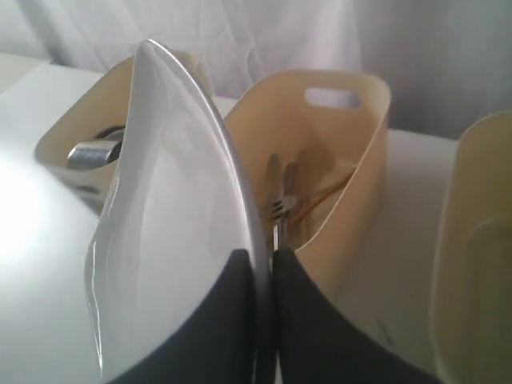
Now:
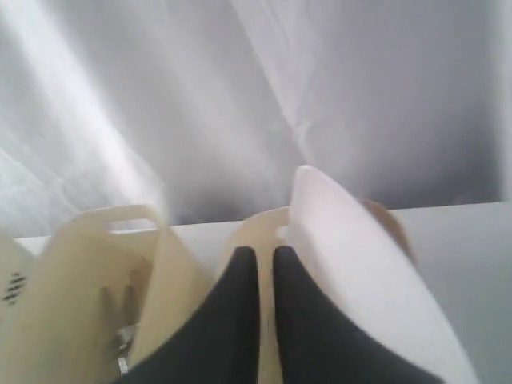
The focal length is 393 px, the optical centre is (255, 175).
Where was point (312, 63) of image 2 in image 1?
out of view
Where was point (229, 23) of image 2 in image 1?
out of view
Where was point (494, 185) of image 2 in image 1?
out of view
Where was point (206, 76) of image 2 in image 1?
out of view
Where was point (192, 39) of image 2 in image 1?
out of view
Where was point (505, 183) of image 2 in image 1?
out of view
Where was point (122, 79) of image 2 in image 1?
out of view
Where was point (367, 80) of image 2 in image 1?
out of view
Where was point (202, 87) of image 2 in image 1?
out of view
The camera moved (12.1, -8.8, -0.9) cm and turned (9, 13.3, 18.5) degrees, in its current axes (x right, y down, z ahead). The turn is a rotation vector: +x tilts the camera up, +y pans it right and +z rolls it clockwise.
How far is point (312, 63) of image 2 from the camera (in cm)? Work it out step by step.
Same point in image 1: out of view, so can't triangulate
Depth ≈ 42.7 cm
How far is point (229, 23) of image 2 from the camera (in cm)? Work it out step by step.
Same point in image 1: out of view, so can't triangulate
Depth ≈ 40.9 cm
